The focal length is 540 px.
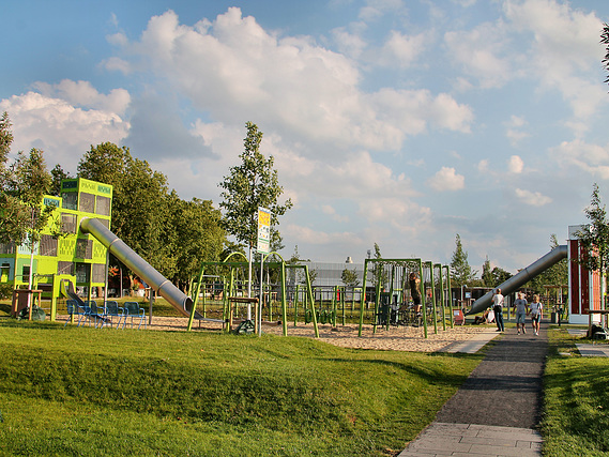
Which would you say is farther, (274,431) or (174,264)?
(174,264)

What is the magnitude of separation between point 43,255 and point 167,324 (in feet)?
48.7

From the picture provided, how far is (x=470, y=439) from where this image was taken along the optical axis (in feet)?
20.5

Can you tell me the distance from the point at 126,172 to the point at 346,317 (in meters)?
31.0

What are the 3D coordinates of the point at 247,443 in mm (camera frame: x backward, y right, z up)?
(-6199, -649, -2467)

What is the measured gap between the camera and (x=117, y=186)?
1934 inches

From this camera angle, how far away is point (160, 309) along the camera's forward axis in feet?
101

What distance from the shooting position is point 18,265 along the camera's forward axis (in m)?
30.0

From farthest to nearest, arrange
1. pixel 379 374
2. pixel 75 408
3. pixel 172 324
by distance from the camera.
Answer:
1. pixel 172 324
2. pixel 379 374
3. pixel 75 408

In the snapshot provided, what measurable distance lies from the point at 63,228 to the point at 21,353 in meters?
24.8

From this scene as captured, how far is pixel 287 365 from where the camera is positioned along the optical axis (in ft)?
31.7

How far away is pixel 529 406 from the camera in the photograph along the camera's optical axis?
787 cm

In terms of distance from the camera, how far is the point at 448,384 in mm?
9721

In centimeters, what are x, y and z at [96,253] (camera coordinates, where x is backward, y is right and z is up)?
(-3526, -1345, -160)

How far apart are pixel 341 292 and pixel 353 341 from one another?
7.66m

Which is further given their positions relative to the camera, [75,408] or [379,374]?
[379,374]

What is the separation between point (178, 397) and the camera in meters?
7.86

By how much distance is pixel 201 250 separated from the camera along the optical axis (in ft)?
167

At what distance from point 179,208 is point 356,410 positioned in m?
47.8

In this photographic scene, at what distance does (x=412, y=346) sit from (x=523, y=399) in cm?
742

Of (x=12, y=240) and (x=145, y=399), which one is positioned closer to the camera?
(x=145, y=399)

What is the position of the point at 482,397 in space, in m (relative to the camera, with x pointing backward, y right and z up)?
(-8.51, 2.82, -2.68)

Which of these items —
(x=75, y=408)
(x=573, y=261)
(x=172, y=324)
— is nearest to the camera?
(x=75, y=408)
